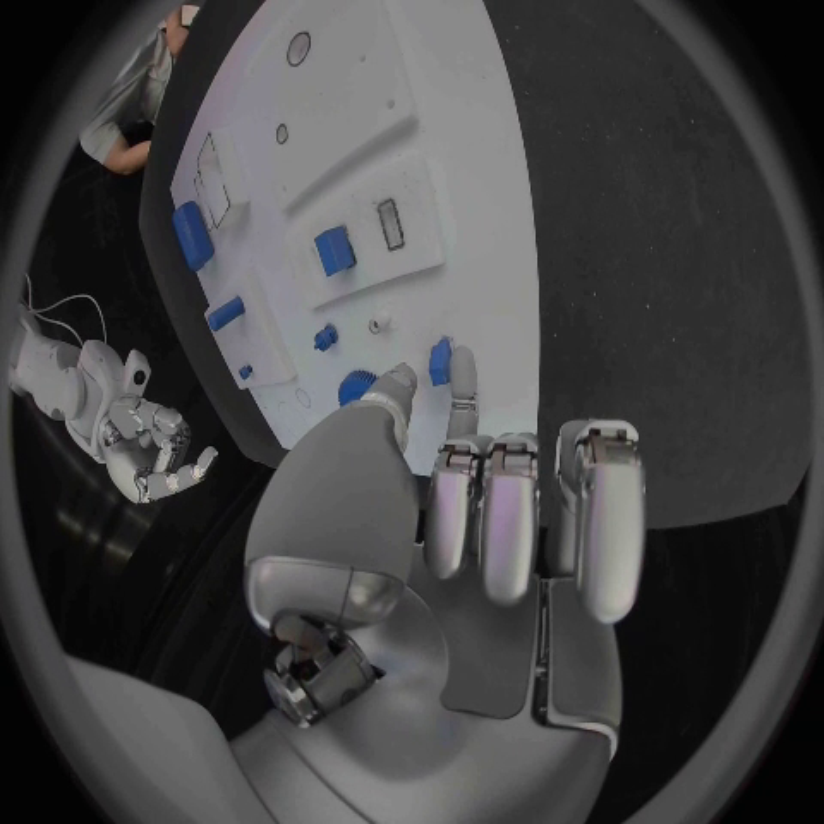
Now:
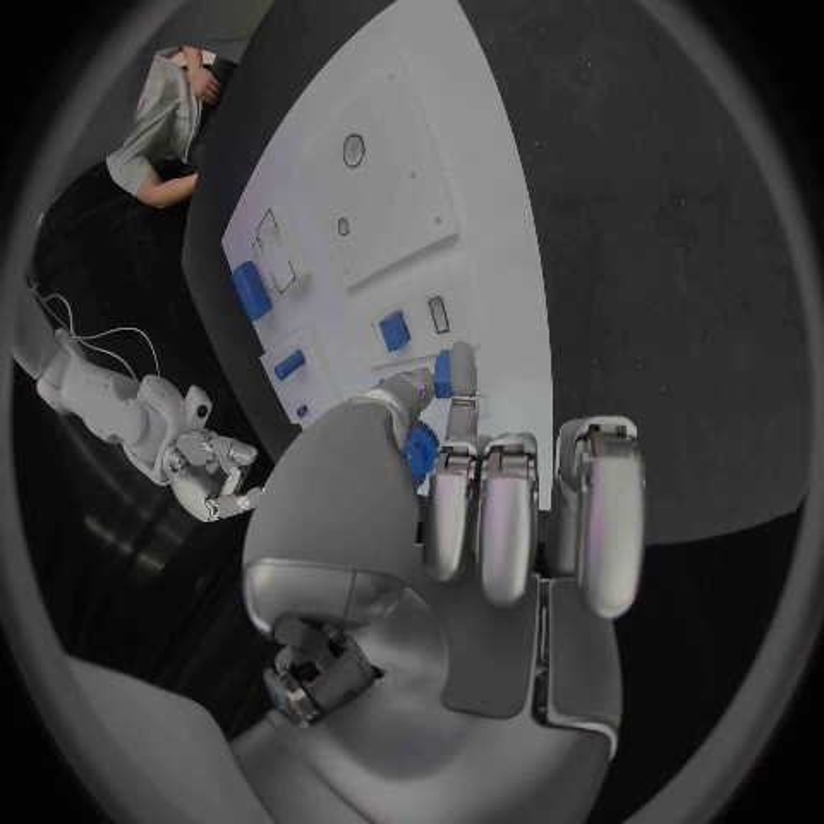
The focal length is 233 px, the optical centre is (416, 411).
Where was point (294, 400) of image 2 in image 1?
[237, 359]
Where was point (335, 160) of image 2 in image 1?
[279, 64]
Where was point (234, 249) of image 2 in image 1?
[179, 193]
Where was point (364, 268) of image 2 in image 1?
[303, 179]
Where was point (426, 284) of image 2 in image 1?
[375, 186]
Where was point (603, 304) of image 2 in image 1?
[605, 220]
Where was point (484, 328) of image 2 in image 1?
[450, 242]
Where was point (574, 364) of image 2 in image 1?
[568, 296]
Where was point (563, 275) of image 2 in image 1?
[555, 177]
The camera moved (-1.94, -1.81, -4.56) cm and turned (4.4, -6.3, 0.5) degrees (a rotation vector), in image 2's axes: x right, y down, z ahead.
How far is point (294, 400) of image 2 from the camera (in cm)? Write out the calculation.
Match in image 1: (237, 359)
Lens distortion: too large to triangulate
Depth ≈ 31.8 cm
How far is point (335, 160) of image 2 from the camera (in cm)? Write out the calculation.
Match in image 1: (279, 64)
Lens distortion: too large to triangulate
Depth ≈ 14.0 cm
